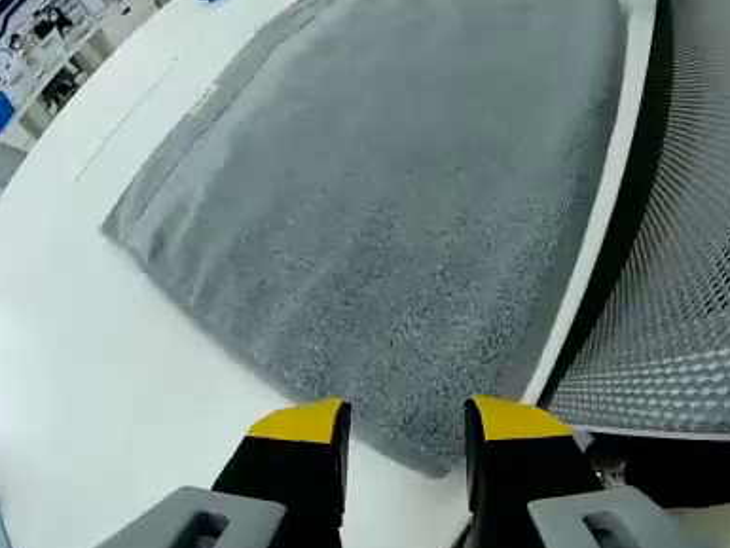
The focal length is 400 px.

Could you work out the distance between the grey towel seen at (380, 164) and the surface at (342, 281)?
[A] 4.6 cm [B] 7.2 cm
B

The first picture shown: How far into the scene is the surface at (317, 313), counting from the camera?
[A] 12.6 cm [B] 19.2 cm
B

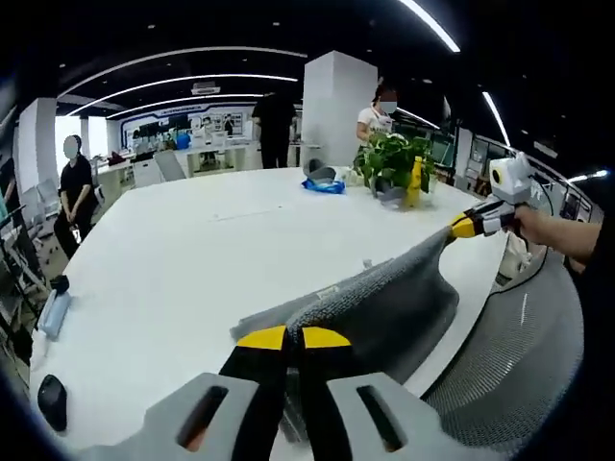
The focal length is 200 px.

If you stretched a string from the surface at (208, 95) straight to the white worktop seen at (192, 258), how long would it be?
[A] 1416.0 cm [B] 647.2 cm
B

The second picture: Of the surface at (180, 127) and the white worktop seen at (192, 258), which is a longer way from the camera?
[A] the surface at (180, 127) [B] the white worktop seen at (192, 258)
A

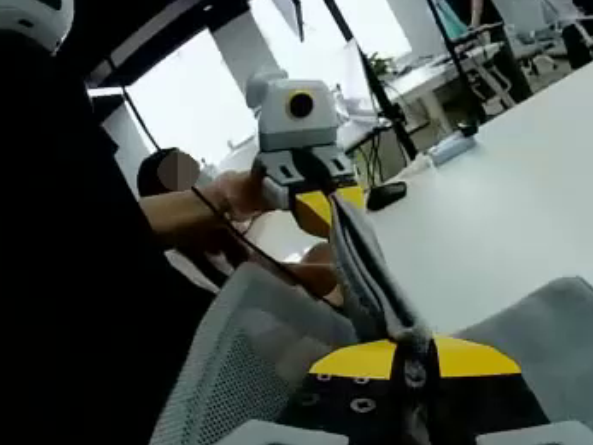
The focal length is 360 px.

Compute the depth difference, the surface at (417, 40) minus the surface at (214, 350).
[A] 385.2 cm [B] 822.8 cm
A

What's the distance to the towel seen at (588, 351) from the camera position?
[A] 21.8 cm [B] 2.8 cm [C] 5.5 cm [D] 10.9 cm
A

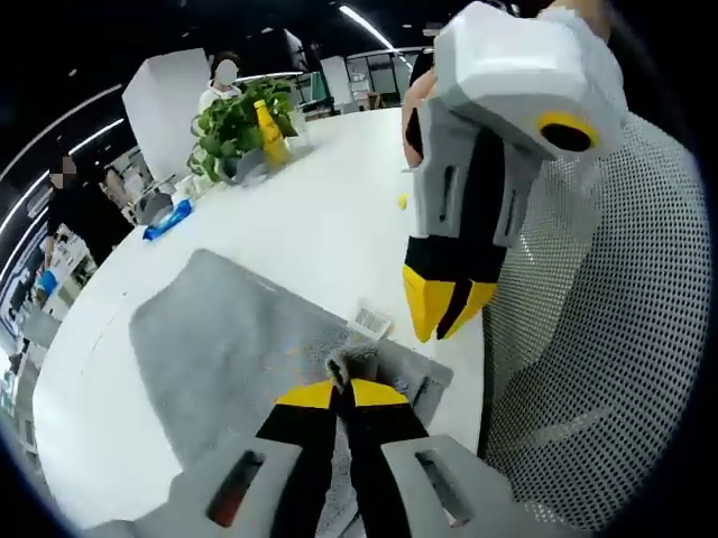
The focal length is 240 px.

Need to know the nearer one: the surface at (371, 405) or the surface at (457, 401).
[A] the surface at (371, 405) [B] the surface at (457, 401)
A

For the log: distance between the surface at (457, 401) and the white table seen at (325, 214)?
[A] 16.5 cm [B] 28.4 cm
B

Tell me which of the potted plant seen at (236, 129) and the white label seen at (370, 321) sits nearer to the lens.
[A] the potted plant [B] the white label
B

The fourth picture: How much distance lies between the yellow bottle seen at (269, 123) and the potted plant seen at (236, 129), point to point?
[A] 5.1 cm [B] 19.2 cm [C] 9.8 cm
C

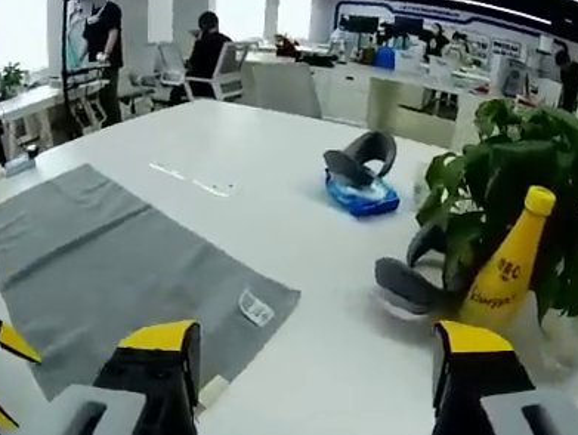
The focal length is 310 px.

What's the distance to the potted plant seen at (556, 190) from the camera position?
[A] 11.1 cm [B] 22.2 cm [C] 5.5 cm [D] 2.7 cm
B

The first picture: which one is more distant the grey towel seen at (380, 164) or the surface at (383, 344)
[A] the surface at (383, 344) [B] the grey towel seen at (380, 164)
B

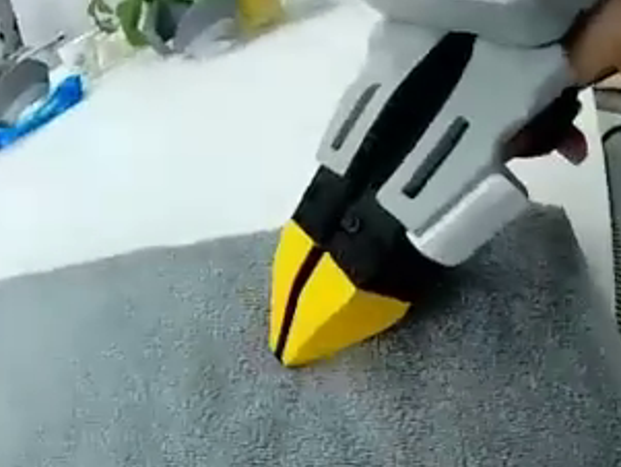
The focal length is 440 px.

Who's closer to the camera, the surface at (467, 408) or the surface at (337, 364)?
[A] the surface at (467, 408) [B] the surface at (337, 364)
A

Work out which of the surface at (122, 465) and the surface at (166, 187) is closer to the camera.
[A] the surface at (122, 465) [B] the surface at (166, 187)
A

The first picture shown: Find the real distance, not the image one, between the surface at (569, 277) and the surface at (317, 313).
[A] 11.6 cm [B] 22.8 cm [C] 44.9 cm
A

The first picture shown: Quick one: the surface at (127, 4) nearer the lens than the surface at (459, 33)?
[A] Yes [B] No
B

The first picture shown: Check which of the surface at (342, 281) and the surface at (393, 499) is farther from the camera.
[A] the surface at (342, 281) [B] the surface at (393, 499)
A

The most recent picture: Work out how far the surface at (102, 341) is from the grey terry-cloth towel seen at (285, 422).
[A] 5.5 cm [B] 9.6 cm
B

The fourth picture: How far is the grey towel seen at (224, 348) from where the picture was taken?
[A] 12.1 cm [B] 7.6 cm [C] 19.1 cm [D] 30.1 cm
C

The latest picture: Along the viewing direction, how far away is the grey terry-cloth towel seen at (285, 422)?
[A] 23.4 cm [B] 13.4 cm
B

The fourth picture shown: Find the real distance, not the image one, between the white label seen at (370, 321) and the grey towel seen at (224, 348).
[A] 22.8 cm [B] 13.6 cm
B

